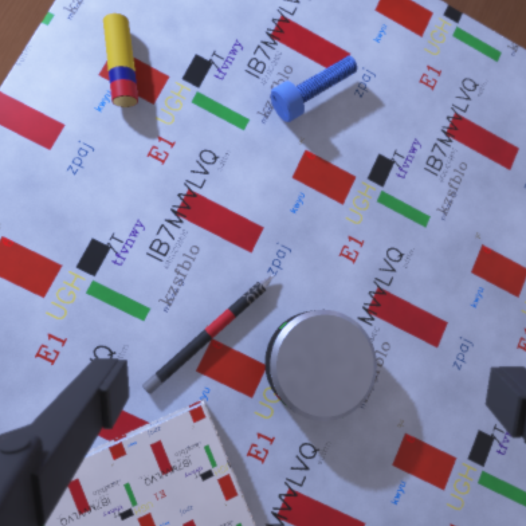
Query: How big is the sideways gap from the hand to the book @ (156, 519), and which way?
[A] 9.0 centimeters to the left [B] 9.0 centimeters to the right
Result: [A] 9.0 centimeters to the left
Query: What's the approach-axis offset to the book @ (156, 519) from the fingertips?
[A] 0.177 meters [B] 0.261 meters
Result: [A] 0.177 meters
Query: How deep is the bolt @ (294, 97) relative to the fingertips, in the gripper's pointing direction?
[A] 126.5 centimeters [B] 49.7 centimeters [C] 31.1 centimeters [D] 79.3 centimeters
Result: [C] 31.1 centimeters
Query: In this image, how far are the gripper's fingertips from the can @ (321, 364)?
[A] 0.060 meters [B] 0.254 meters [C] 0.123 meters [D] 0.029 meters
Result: [B] 0.254 meters
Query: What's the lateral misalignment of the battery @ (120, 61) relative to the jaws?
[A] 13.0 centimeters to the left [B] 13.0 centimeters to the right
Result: [A] 13.0 centimeters to the left
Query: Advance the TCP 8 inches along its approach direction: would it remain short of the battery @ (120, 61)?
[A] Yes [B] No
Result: [A] Yes
